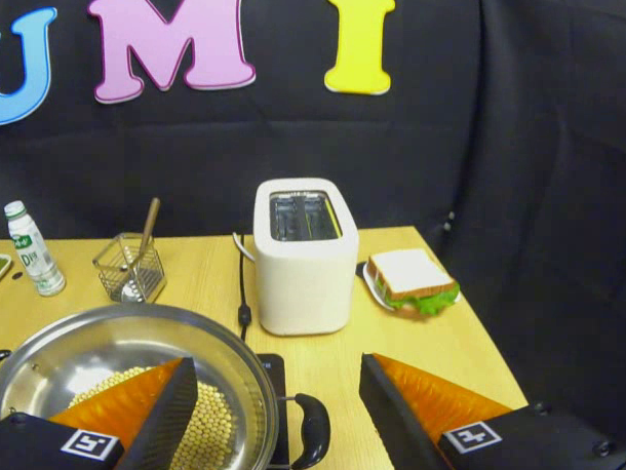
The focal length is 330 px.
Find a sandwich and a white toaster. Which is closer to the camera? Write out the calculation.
Sandwich: at (411, 278), depth ~ 43.5 cm
White toaster: at (304, 258), depth ~ 34.9 cm
Comparison: 34.9 < 43.5
Closer: white toaster
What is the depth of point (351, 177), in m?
0.80
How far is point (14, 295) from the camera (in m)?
0.50
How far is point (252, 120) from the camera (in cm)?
71.0
